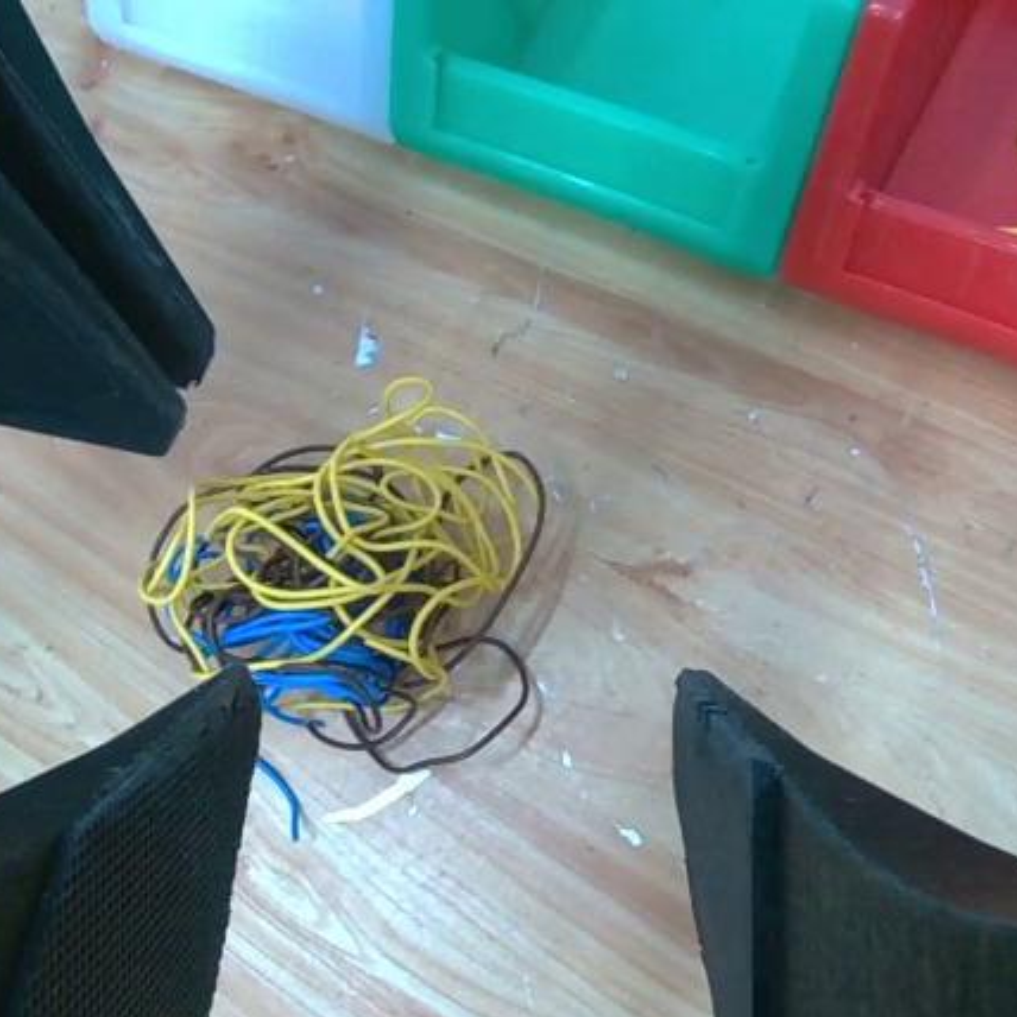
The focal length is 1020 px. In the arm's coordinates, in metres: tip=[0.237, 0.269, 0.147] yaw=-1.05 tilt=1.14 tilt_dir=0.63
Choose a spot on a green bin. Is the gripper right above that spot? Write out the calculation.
Green bin: at (647, 131)
Where the gripper would land: (601, 761)
Gap right in the image ~ 0.022 m
Gap up in the image ~ 0.156 m
Image right, in the arm's axes = (cos(yaw), sin(yaw)) = (cos(-1.05), sin(-1.05)) = (0.498, -0.867)
Image up, in the arm's axes = (-sin(yaw), cos(yaw)) = (0.867, 0.498)
Move = gap right * image right + gap up * image up = 0.022 * (0.498, -0.867) + 0.156 * (0.867, 0.498) = (0.146, 0.059) m
New position = tip + move = (0.237, 0.269) + (0.146, 0.059) = (0.383, 0.328) m
Distance to move = sqrt(0.146**2 + 0.059**2) = 0.157 m
Lined up (within 0.02 m)? 0.157 >= 0.02, so no
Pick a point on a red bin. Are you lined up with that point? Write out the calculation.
Red bin: at (935, 177)
Where the gripper would land: (601, 761)
Gap right in the image ~ 0.099 m
Gap up in the image ~ 0.159 m
Image right, in the arm's axes = (cos(yaw), sin(yaw)) = (cos(-1.05), sin(-1.05)) = (0.498, -0.867)
Image up, in the arm's axes = (-sin(yaw), cos(yaw)) = (0.867, 0.498)
Move = gap right * image right + gap up * image up = 0.099 * (0.498, -0.867) + 0.159 * (0.867, 0.498) = (0.187, -0.007) m
New position = tip + move = (0.237, 0.269) + (0.187, -0.007) = (0.424, 0.262) m
Distance to move = sqrt(0.187**2 + (-0.007)**2) = 0.187 m
Lined up (within 0.02 m)? 0.187 >= 0.02, so no
